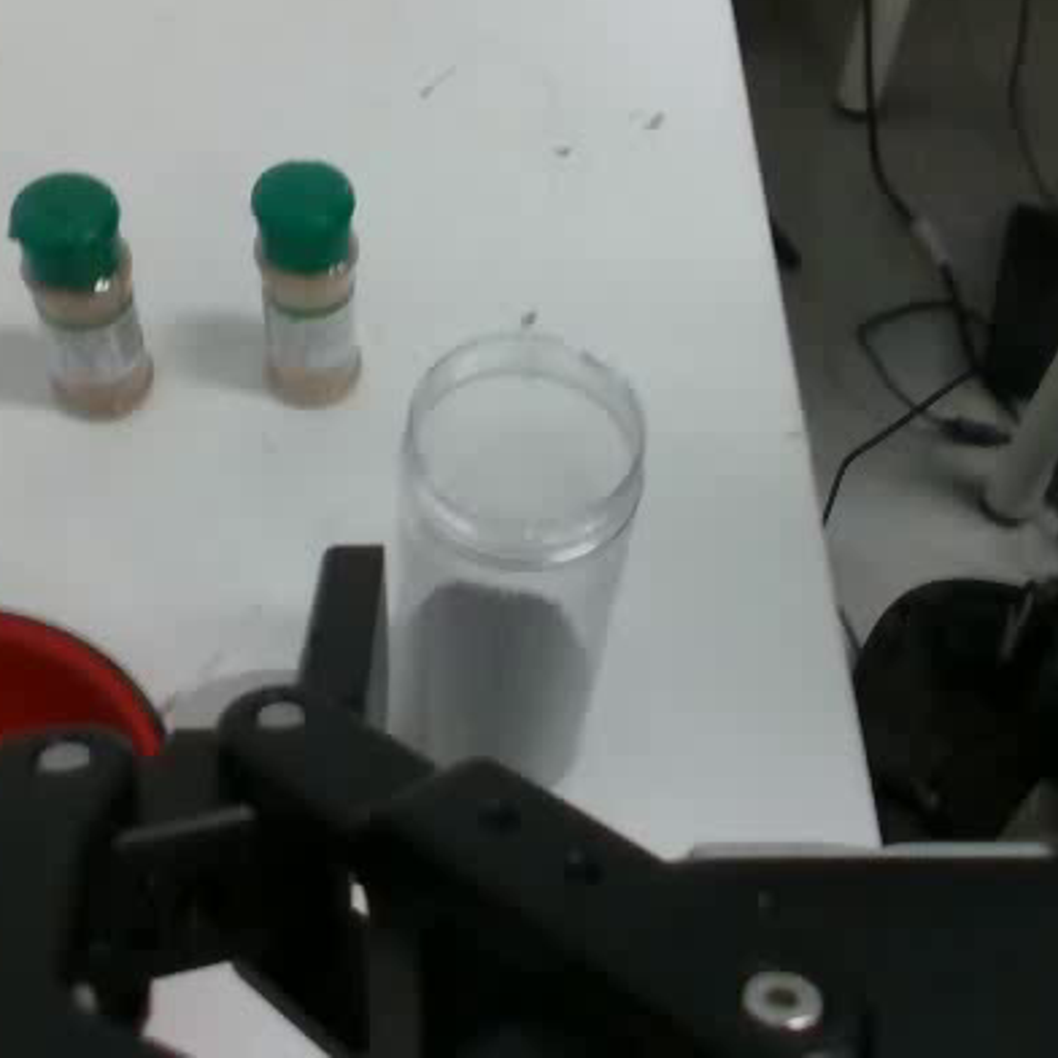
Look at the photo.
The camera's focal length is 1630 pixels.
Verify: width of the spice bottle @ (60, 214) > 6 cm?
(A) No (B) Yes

(A)

